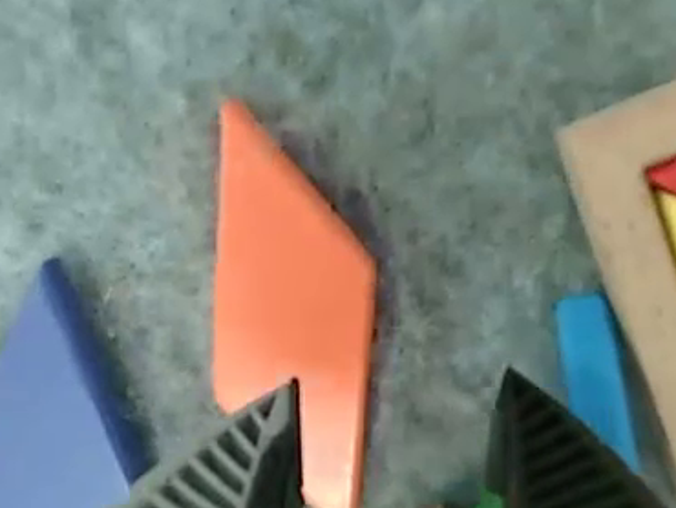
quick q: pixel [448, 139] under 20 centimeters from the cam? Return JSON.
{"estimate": true}
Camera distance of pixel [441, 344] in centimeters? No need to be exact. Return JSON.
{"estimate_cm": 13}
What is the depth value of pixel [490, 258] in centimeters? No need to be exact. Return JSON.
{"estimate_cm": 12}
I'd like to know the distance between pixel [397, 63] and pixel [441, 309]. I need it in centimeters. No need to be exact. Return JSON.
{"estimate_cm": 4}
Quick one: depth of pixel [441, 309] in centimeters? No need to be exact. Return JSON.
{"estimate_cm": 13}
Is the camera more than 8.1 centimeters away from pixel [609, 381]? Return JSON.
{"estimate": true}
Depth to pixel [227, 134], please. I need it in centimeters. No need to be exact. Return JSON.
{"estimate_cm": 12}
